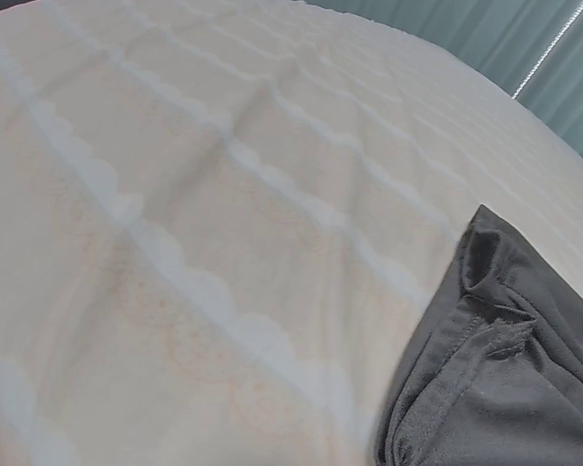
depth of pixel (99, 272)
=> 120 millimetres.
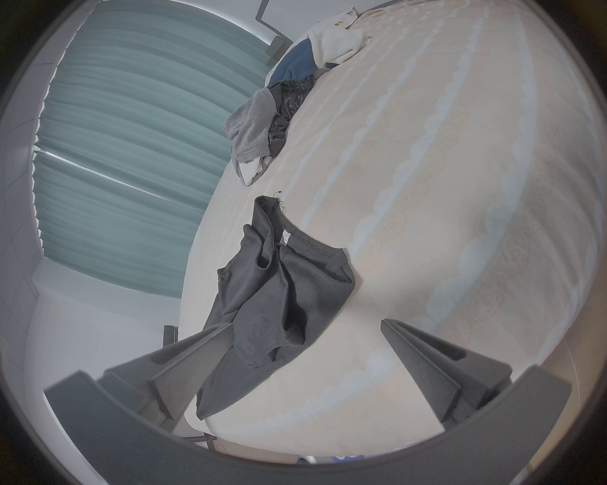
depth of pixel (381, 304)
=> 101 millimetres.
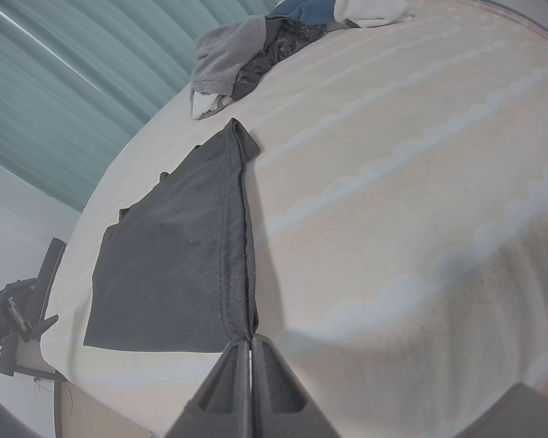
depth of pixel (305, 272)
=> 111 millimetres.
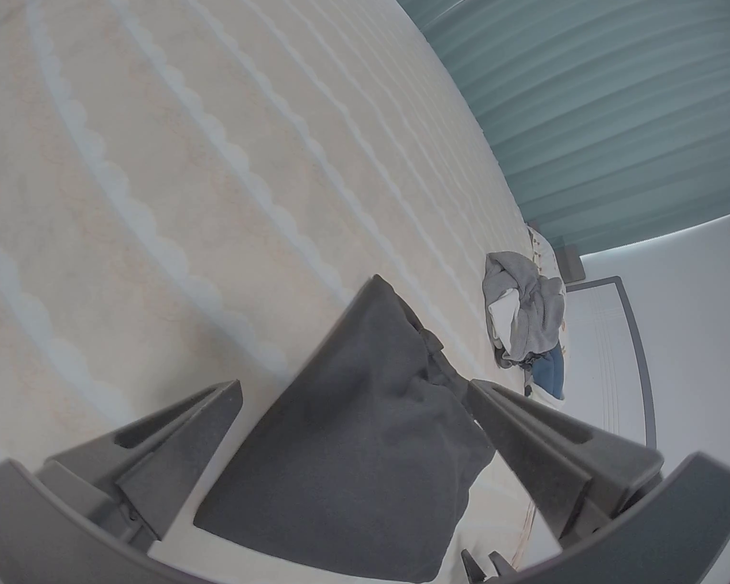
depth of pixel (388, 55)
=> 373 millimetres.
